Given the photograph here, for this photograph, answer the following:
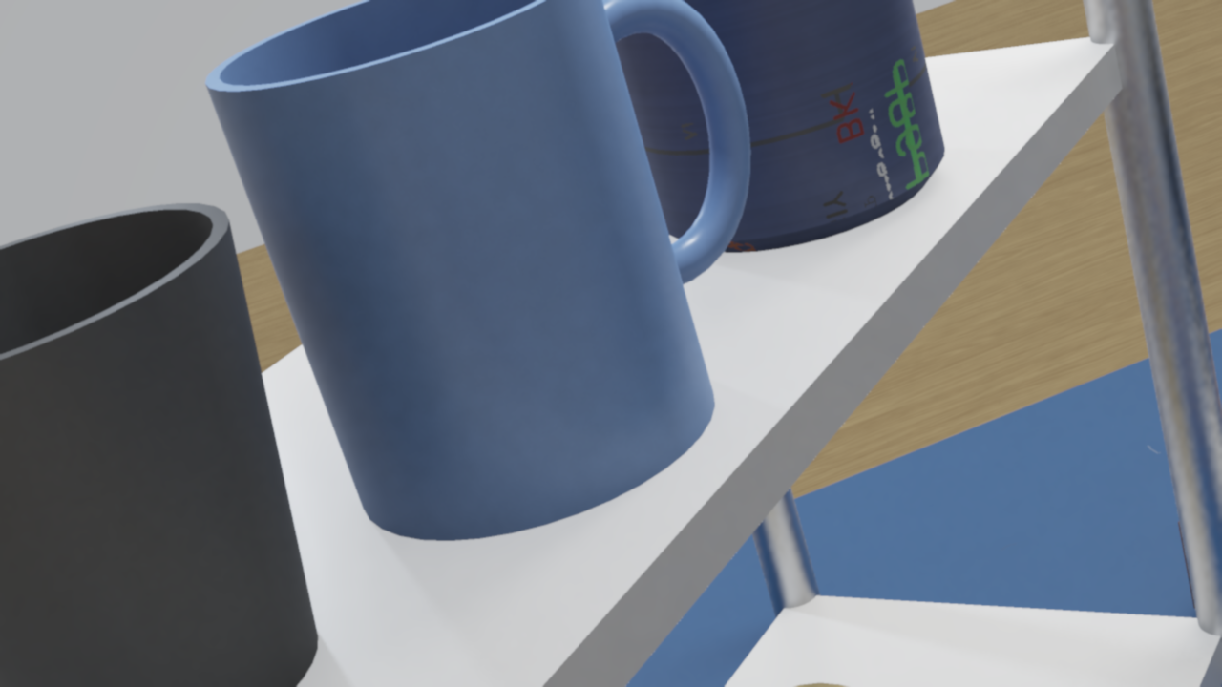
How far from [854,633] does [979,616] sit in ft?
0.165

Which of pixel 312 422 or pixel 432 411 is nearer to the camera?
pixel 432 411

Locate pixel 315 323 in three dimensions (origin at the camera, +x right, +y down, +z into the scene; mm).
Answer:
(-61, -4, 371)

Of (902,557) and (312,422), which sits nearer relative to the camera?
(312,422)

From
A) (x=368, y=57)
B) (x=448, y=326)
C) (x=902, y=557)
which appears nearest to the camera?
(x=448, y=326)

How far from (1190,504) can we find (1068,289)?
2.633 meters

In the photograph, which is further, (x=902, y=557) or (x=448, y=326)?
(x=902, y=557)

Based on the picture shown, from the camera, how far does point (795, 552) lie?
75.0 cm

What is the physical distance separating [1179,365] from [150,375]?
0.419 metres

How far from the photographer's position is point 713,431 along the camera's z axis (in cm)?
39.1

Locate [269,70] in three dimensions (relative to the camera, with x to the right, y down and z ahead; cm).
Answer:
(-7.6, -6.1, 39.8)

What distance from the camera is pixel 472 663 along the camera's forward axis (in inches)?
12.93

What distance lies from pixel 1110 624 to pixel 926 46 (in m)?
4.466

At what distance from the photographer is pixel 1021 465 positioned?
849mm

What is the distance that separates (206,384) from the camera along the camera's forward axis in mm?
309

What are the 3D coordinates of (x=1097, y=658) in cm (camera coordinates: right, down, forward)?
(18.1, 11.7, 66.6)

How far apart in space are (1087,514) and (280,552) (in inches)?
21.03

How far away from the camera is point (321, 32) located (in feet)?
1.338

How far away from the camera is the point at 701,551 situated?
1.180ft

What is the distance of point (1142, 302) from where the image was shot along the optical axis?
0.616 meters

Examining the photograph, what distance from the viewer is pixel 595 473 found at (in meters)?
0.371

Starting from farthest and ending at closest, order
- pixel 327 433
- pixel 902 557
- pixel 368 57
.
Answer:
pixel 902 557 > pixel 327 433 > pixel 368 57

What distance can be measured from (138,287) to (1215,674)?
44.9 centimetres
